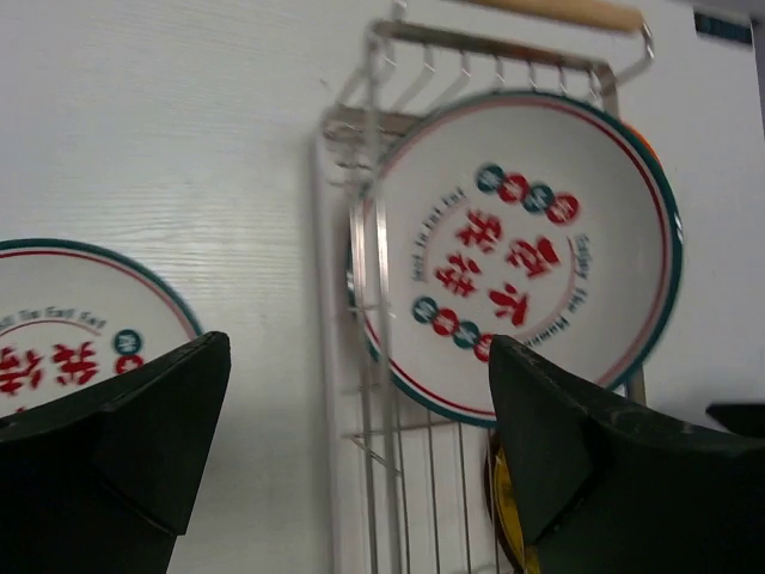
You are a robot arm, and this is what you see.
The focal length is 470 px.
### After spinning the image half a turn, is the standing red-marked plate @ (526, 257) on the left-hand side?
Yes.

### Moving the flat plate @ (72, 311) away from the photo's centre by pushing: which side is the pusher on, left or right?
Right.

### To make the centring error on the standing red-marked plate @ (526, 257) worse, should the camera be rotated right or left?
Left.

